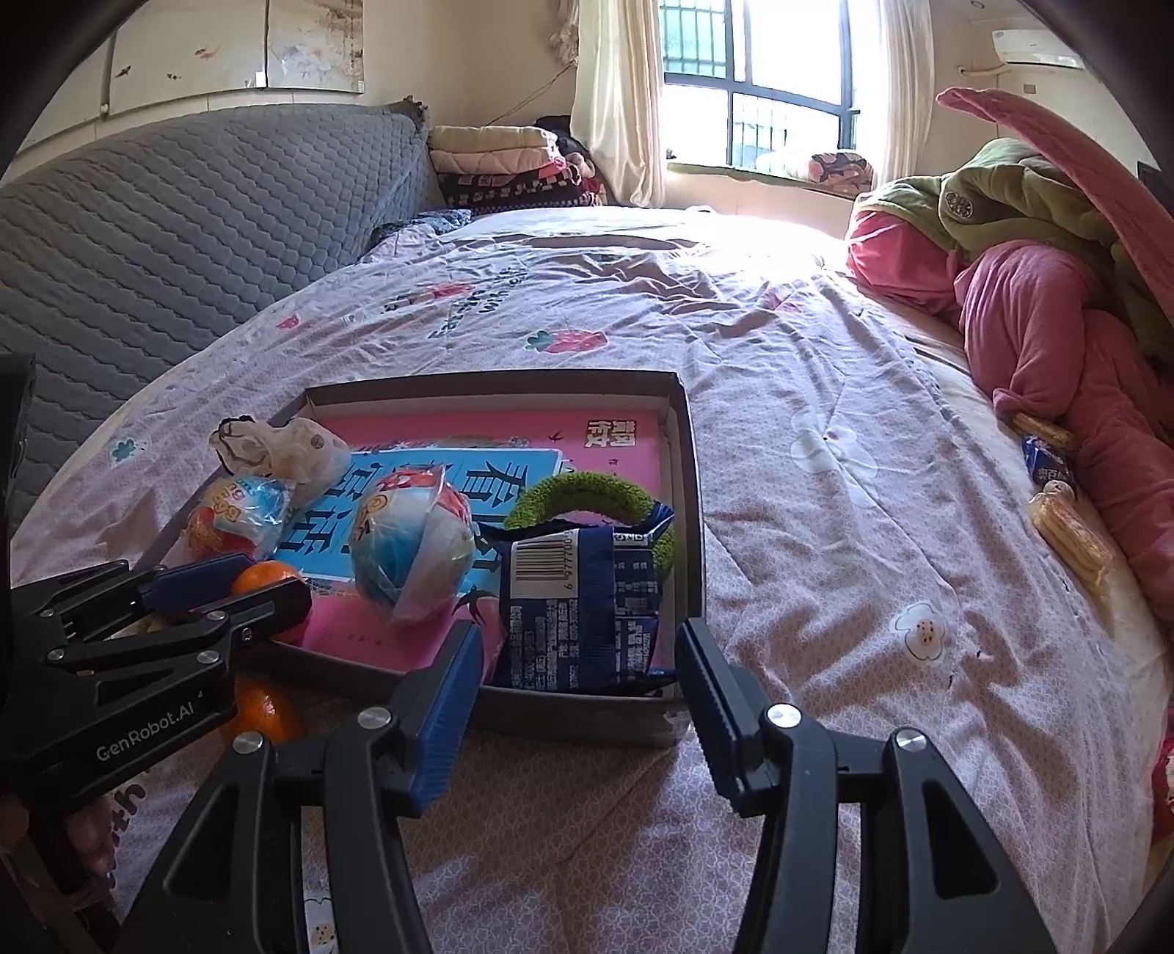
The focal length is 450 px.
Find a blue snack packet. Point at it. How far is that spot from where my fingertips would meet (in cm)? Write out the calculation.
Where the fingertips would meet: at (586, 638), depth ≈ 12.9 cm
Blue snack packet: at (580, 591), depth ≈ 13.8 cm
Ahead = object depth − fingertip depth = 13.8 − 12.9 = 0.9 cm
Right of the fingertips ≈ -0.2 cm
Down from the fingertips ≈ -1.3 cm
Straight-line distance = √(ahead² + right² + down²) = √(0.9² + (-0.2)² + (-1.3)²) = 1.6 cm
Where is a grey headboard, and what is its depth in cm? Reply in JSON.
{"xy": [271, 220], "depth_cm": 69.3}
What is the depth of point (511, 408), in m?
0.309
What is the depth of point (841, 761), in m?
0.065
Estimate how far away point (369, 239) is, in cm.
105.8
